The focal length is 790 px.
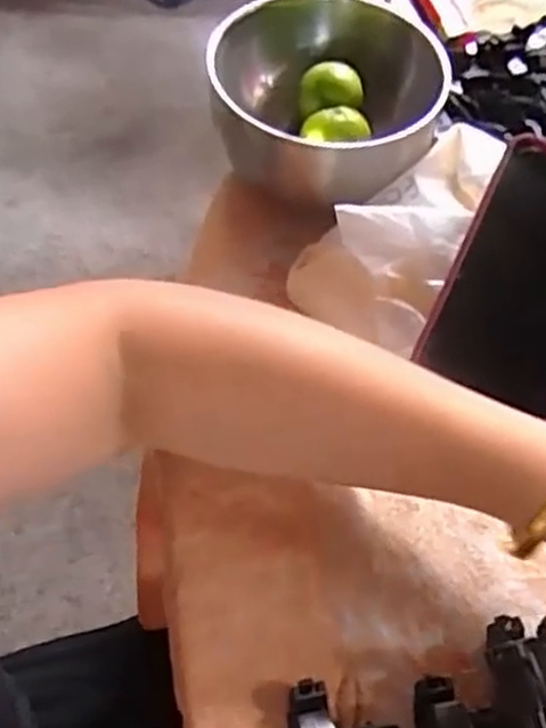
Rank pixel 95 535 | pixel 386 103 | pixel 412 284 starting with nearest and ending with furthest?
pixel 412 284 → pixel 386 103 → pixel 95 535

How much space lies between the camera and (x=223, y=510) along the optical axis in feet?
1.209

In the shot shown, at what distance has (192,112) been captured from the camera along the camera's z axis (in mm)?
1678

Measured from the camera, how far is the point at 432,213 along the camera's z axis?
413 mm

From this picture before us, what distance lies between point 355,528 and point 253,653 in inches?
2.96

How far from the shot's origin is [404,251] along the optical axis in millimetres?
418

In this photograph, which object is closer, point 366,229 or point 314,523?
point 314,523

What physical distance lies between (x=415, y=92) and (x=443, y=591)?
0.901 feet

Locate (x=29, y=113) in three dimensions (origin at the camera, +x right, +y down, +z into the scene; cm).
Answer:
(-46.0, -46.6, 159.9)

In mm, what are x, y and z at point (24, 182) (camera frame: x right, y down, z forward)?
(-460, -331, 1553)

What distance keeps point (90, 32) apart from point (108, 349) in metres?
1.587

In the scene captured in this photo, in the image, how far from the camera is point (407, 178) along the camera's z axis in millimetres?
428

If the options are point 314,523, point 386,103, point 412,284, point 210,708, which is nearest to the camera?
point 210,708

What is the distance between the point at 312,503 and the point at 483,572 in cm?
8.6

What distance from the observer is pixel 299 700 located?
30.9cm

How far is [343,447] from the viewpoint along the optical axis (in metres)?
0.335

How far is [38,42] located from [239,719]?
5.400ft

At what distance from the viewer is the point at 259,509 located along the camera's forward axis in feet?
1.214

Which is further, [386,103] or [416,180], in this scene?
[386,103]

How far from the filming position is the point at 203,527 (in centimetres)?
36.2

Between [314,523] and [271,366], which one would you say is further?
[314,523]

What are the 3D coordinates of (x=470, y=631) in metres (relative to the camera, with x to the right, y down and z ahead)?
(0.088, 0.119, 0.340)

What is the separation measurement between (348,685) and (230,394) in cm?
13.3
